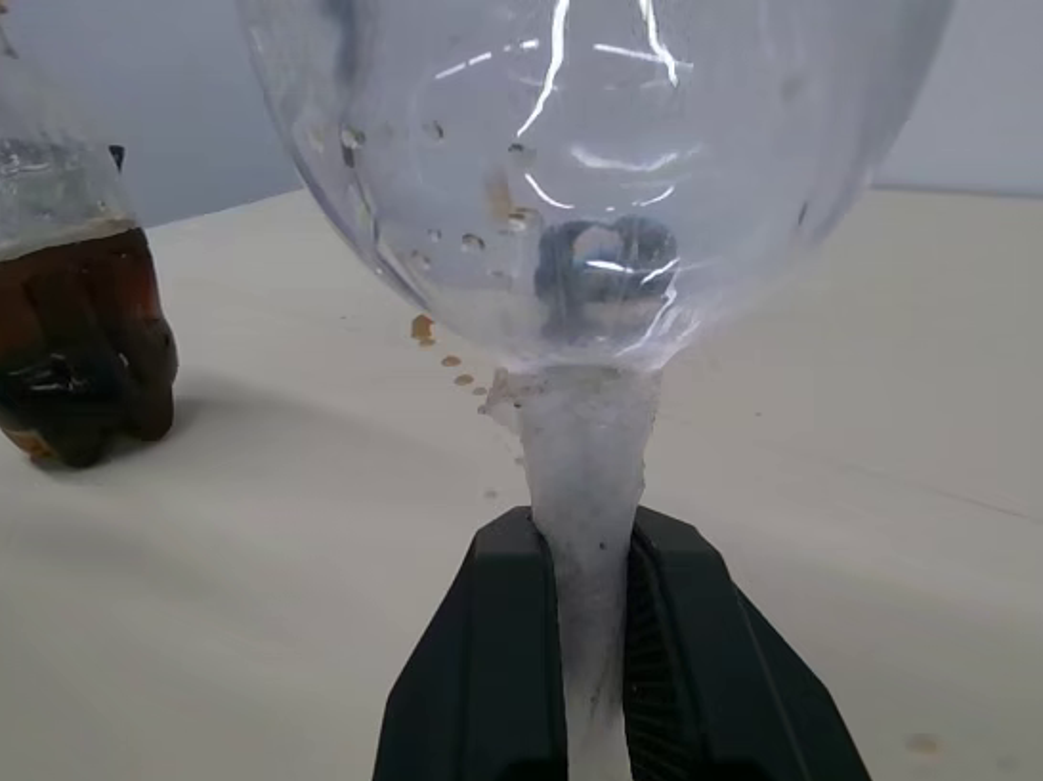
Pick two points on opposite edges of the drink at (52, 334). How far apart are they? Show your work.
Actual size ≈ 7.1 cm
Endpoints: (31, 255), (88, 465)
Apparent size = √((88 - 31)² + (465 - 255)²) = 218 px
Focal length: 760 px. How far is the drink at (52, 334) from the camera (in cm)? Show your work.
Depth = focal length · actual size / apparent size = 760 · 7.1 / 218 = 24.8 cm
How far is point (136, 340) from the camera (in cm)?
25.3
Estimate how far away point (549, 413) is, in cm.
8.1
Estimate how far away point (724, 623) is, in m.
0.070
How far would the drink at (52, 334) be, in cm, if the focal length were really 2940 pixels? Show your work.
Depth = focal length · actual size / apparent size = 2940 · 7.1 / 218 = 95.8 cm
